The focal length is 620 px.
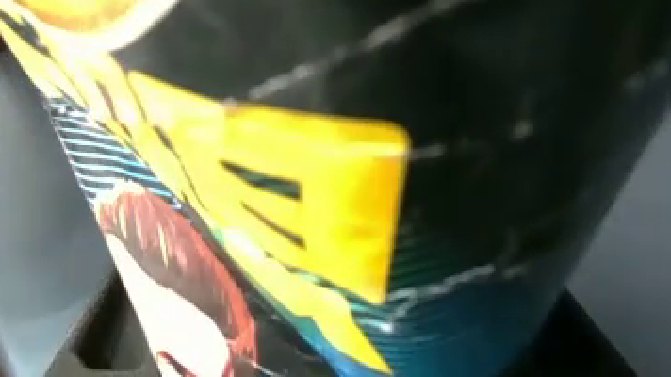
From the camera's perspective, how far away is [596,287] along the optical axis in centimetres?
26.1

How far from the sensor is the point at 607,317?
251 millimetres

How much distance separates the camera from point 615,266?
269mm

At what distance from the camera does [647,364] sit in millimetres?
239

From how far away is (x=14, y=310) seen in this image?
23.2cm

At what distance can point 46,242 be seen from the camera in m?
0.26

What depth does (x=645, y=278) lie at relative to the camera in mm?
267
